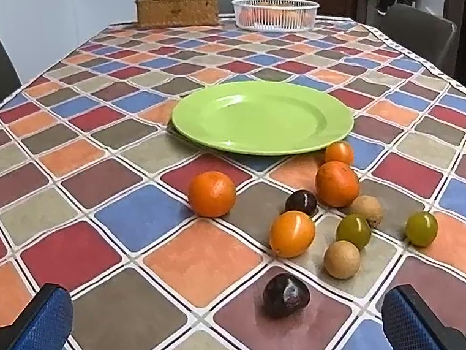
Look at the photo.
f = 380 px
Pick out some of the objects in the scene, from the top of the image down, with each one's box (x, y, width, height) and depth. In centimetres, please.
- dark gray chair: [378, 4, 79, 65]; 77.7 cm
- green plate: [171, 81, 182, 75]; 46.9 cm
- orange fruit: [325, 141, 29, 25]; 35.9 cm
- orange fruit: [315, 161, 44, 47]; 30.5 cm
- orange fruit: [188, 171, 48, 47]; 29.7 cm
- dark purple plum: [284, 189, 33, 29]; 29.8 cm
- orange fruit: [269, 211, 46, 47]; 26.2 cm
- dark purple plum: [263, 273, 47, 46]; 21.8 cm

